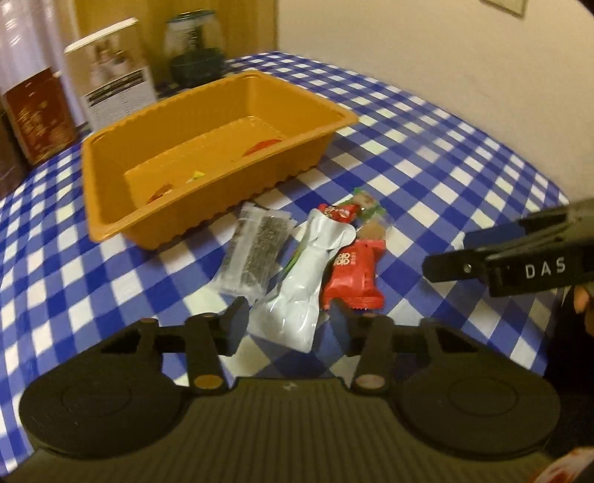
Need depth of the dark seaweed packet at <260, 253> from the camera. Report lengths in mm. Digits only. 214
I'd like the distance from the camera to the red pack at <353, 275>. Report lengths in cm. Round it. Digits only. 19
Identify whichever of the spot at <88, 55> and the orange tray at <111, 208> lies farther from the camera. spot at <88, 55>
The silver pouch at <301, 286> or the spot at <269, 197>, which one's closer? silver pouch at <301, 286>
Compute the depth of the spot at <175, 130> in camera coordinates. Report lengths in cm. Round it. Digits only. 34
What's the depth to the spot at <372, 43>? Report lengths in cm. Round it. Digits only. 47
